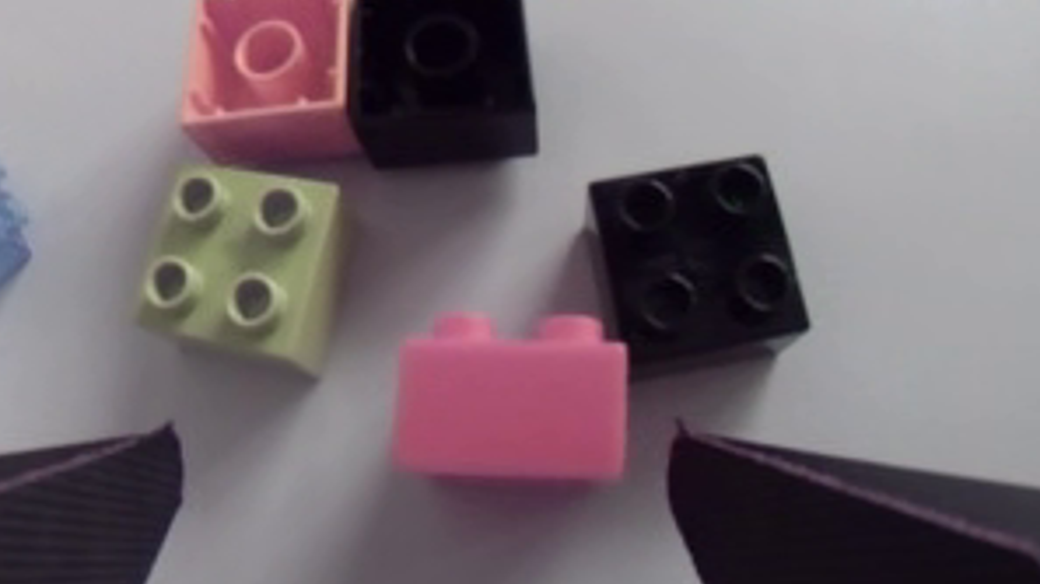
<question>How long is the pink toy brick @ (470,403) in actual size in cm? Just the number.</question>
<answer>3.2</answer>
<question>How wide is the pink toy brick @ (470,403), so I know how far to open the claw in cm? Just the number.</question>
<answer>1.9</answer>
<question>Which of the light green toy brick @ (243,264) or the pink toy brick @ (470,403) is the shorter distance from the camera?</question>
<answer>pink toy brick</answer>
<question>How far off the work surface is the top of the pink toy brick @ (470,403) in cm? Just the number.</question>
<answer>3.1</answer>
